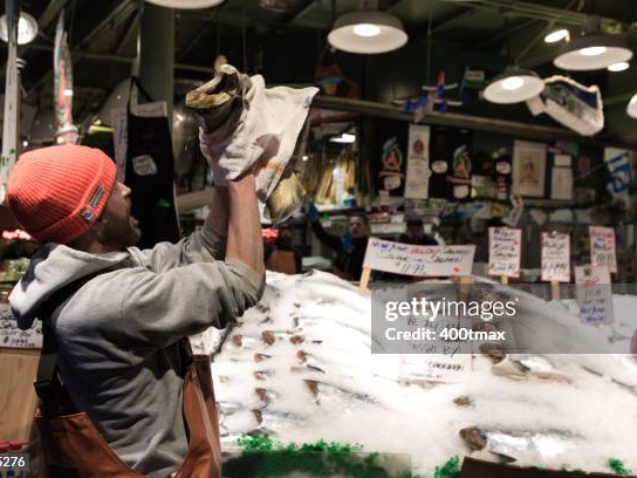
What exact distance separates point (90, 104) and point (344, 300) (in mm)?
8126

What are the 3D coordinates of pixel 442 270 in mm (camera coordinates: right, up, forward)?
(548, -138, 2817)

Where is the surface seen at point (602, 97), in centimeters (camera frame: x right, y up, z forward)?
(394, 196, 886)

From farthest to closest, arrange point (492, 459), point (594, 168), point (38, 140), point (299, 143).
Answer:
1. point (594, 168)
2. point (38, 140)
3. point (492, 459)
4. point (299, 143)

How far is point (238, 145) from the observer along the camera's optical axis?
51.6 inches

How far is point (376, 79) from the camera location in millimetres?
7639

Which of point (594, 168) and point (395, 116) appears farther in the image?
point (594, 168)

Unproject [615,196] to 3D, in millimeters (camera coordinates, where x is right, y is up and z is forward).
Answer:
(4209, 606, 9049)

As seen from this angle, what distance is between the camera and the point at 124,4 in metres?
5.07

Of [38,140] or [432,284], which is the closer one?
[432,284]

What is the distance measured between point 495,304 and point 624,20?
4.26 metres

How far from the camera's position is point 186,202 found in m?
4.40

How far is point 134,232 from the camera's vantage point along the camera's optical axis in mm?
1479

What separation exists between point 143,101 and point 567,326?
307cm

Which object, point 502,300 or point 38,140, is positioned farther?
point 38,140

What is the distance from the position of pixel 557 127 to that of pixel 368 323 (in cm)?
674

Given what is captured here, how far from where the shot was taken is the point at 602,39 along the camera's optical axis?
4.25 meters

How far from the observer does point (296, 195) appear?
156 centimetres

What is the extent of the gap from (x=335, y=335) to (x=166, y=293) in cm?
178

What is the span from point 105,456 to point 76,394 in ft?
0.50

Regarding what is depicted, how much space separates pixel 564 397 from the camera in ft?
8.09

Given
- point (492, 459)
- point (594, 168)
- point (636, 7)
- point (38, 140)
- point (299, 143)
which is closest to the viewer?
point (299, 143)

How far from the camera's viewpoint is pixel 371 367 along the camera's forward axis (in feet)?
8.72
